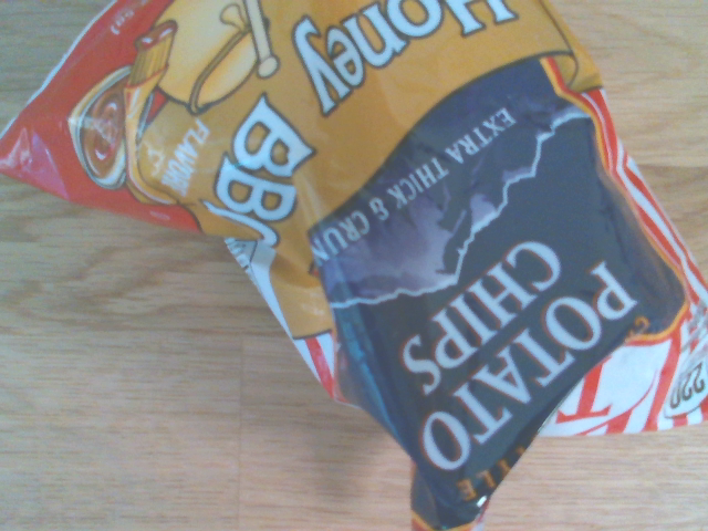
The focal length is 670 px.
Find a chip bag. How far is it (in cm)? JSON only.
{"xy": [412, 168], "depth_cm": 12.4}
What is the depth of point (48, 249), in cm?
17.3
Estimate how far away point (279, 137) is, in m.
0.122
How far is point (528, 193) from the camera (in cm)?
12.6
